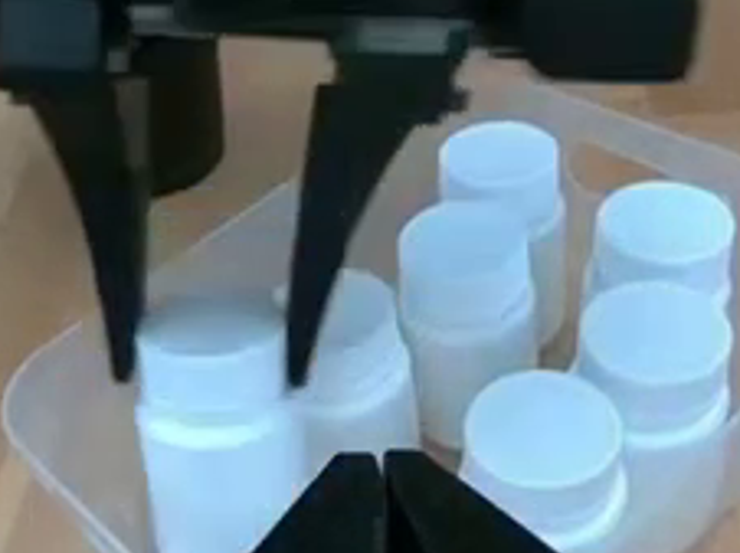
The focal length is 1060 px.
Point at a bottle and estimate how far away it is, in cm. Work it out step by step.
Position in the image: (221, 433)
Edge pixels: (141, 454), (303, 430)
Size in the image = sqrt((303 - 141)**2 + (454 - 430)**2) = 164 px
Real size ~ 3.9 cm
Depth = focal length * real size / size in the image = 1060 * 3.9 / 164 = 25.2 cm
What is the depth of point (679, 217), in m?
0.29
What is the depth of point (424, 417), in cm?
32.7
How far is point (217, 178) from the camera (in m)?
0.47
